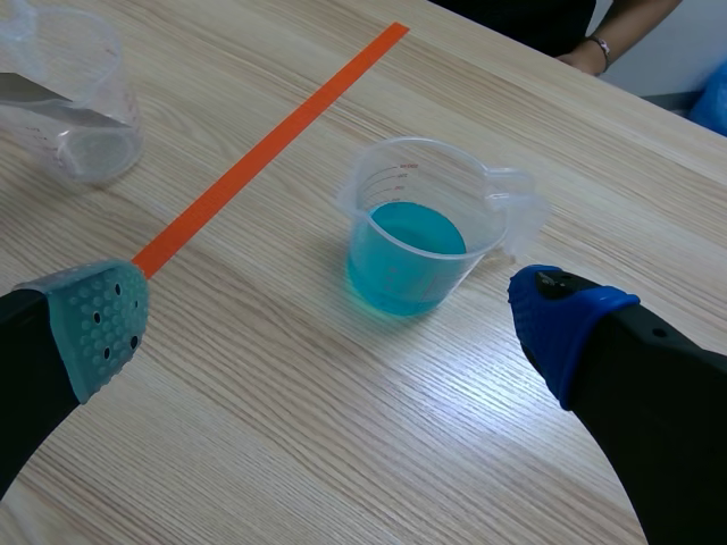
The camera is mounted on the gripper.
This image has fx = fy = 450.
Question: Is the spot at pixel 495,345 nearer the camera than the spot at pixel 225,417, or is it the reverse? Answer in JSON.
Answer: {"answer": "spot at pixel 225,417"}

Question: I need to know: is the spot at pixel 115,419 nearer the camera than the spot at pixel 571,329 is? Answer in JSON.
Answer: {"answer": false}

Question: Does the camera see the spot at pixel 183,369 from a shorter distance than the spot at pixel 134,495? Answer in JSON.
Answer: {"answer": false}

Question: In this picture, how far from the camera is the spot at pixel 285,496? [m] Answer in JSON.
Answer: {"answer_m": 0.248}

